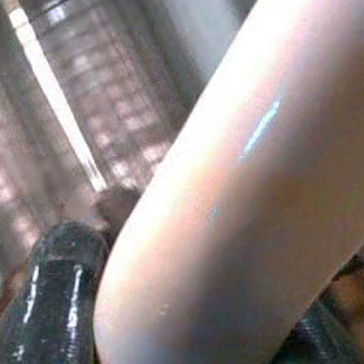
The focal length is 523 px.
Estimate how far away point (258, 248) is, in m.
0.057
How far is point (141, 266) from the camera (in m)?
0.061
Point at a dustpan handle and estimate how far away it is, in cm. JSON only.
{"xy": [279, 181], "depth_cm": 5.6}
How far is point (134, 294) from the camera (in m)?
0.061
